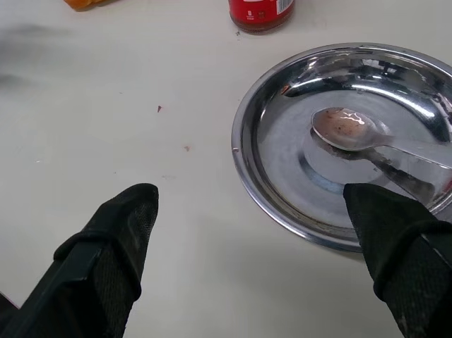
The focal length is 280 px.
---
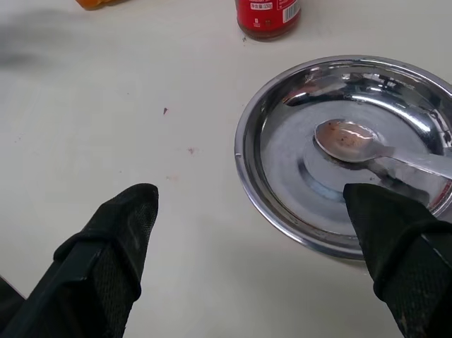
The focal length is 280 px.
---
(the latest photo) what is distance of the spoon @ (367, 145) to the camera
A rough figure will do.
18 centimeters.
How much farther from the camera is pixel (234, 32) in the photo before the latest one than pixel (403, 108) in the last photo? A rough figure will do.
7 centimeters.
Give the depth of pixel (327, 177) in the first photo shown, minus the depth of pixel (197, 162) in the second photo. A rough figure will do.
-4 centimeters.
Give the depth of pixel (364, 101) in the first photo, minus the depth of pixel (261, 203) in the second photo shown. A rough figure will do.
3 centimeters.
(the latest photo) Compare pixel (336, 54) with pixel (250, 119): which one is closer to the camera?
Pixel (250, 119).
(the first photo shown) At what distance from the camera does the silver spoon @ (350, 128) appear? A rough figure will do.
18 centimeters.
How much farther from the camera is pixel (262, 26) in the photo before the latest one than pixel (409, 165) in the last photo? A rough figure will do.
7 centimeters.
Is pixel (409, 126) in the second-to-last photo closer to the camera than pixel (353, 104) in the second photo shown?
Yes.
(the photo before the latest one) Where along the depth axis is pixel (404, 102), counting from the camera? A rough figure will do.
18 centimeters.
